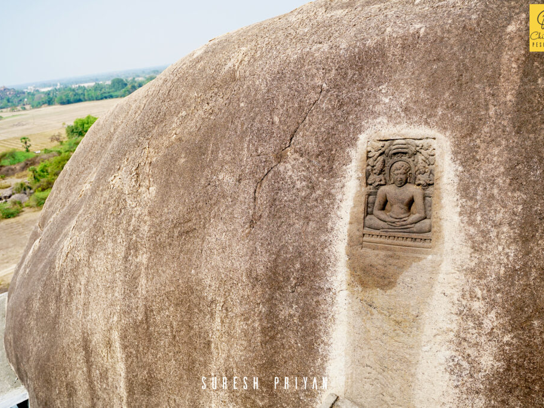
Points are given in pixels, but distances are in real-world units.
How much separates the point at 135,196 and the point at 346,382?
332 cm

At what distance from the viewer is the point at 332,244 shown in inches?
149

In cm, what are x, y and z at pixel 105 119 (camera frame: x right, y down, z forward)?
(-296, -151, 676)

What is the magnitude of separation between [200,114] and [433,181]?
9.48ft

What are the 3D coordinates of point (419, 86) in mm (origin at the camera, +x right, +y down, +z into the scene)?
(1348, -1071, 3525)

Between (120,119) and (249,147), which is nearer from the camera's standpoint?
(249,147)

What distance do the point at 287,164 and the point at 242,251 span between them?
1057 mm

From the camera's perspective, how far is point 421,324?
140 inches

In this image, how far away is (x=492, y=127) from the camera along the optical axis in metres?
3.29

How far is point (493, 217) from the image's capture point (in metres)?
3.29

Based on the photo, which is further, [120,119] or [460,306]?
[120,119]

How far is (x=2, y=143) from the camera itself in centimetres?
4888

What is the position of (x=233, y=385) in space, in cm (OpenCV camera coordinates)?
(-44, 203, 428)

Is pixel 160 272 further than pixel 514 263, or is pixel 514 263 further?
pixel 160 272

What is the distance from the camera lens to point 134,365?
4818 millimetres

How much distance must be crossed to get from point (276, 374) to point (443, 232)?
2243 mm

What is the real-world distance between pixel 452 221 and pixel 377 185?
72 centimetres

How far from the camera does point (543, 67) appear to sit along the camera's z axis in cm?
322

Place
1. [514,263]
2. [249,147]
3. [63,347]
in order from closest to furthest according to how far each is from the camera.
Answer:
[514,263]
[249,147]
[63,347]

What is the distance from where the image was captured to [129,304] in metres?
4.76

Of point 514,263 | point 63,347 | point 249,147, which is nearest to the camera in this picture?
point 514,263

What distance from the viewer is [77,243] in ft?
17.3

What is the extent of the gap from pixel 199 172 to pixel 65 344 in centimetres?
314
